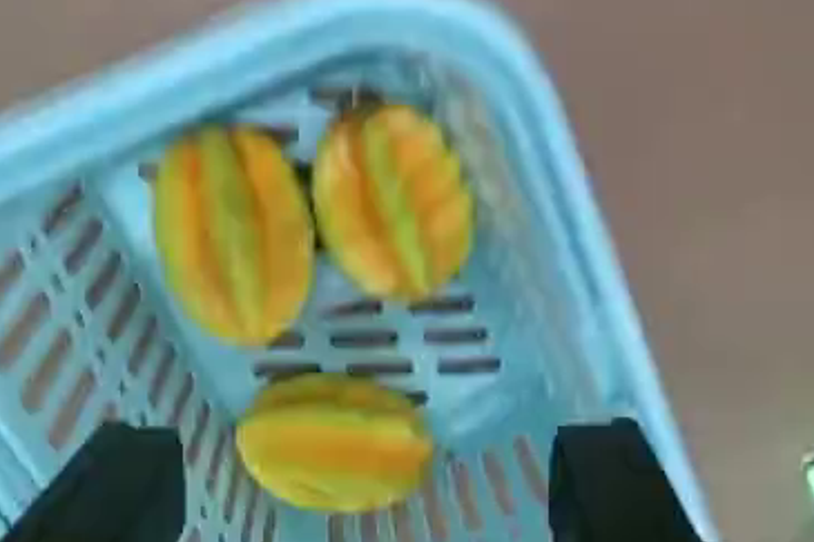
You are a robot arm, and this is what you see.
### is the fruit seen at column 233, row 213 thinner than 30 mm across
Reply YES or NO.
NO

